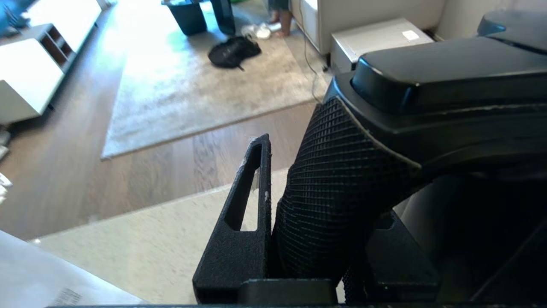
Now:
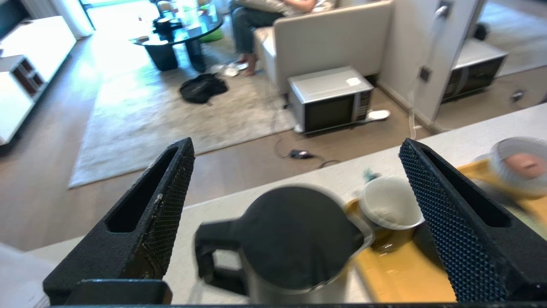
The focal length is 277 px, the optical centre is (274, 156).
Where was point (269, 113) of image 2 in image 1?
[308, 76]
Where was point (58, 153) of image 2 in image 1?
[89, 124]
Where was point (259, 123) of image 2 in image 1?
[297, 88]
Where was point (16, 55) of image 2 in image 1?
[44, 24]
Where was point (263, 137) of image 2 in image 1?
[303, 104]
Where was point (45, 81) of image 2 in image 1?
[73, 51]
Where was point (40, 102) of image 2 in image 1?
[69, 72]
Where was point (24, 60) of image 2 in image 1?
[52, 28]
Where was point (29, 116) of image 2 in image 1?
[60, 87]
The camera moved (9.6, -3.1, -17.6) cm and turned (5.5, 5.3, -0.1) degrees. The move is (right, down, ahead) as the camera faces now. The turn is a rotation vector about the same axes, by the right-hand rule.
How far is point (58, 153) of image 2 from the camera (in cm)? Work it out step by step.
Match in image 1: (89, 124)
Lens distortion: small
With the camera's turn undone = (89, 124) rotated by (-5.5, -5.3, 0.1) degrees = (51, 149)
Parallax in x = 51 - 58 = -7 px, too small to triangulate
Depth ≈ 201.3 cm
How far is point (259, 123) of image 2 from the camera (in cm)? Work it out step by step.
Match in image 1: (297, 88)
Lens distortion: small
With the camera's turn undone = (297, 88) rotated by (-5.5, -5.3, 0.1) degrees = (271, 116)
Parallax in x = 271 - 259 = 12 px
Pixels from centre = 271 - 274 = -3 px
Depth = (focal length · move right - pixels from centre · move ahead) / parallax = (277 · 9.6 - (-3) · (-17.6)) / 12 = (2659.2 - 52.8) / 12 = 2606.4 / 12 = 217.2 cm
